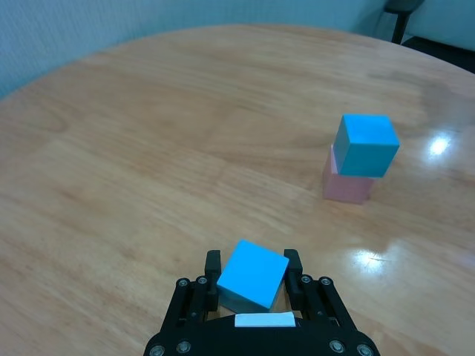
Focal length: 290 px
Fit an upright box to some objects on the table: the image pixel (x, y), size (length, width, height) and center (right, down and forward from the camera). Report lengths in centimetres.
- pink cube: [337, 187], [3.6, 1.7, 2.9], [7.7, 0.6, 21.4] cm

